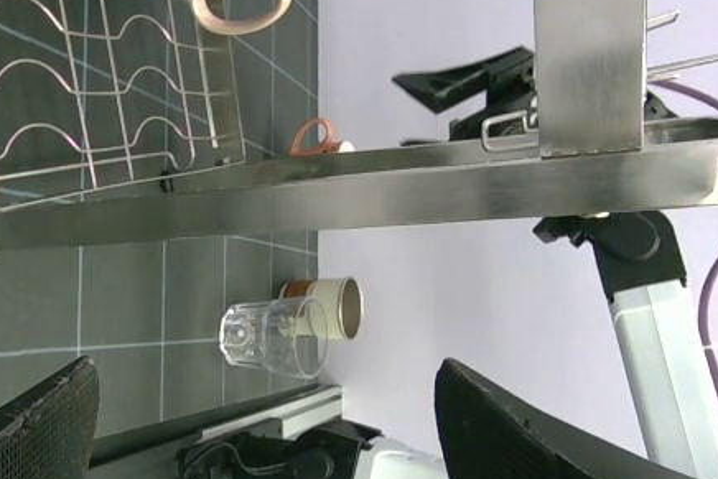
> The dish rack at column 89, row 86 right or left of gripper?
Left
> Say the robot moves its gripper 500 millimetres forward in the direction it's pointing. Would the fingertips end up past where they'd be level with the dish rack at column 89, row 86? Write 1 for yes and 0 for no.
1
